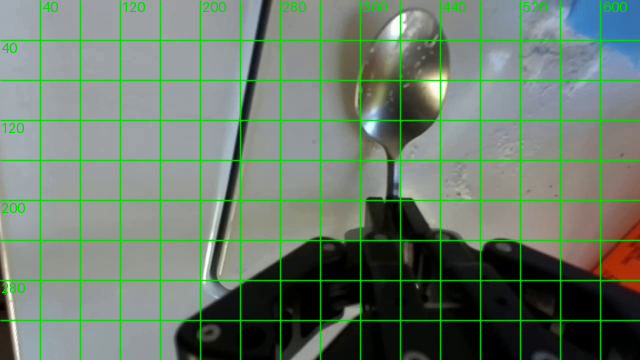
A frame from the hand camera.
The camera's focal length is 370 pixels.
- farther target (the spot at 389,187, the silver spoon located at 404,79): the spot at 389,187
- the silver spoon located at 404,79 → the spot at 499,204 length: 10.8 cm
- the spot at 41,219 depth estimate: 14.7 cm
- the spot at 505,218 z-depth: 21.5 cm
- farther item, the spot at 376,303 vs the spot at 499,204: the spot at 499,204
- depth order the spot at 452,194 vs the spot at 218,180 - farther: the spot at 452,194
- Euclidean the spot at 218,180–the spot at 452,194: 11.9 cm
